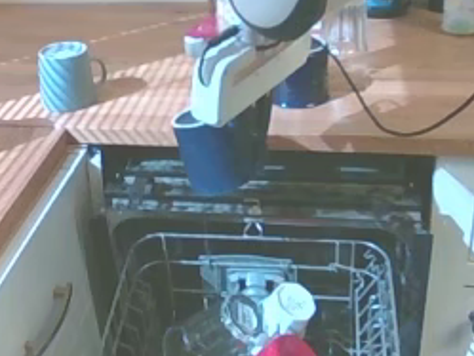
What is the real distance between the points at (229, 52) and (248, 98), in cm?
6.8
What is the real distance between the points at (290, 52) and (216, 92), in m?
0.147
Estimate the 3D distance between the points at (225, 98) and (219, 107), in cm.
1.3
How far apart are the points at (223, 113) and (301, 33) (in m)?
0.164
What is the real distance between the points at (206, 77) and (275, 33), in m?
0.129
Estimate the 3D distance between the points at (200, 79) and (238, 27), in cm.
7.1
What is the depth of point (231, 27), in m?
0.803
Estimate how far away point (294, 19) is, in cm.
65.2
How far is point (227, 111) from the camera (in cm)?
80.7
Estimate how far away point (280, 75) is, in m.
0.879
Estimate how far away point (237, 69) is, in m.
0.799
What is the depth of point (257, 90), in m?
0.847
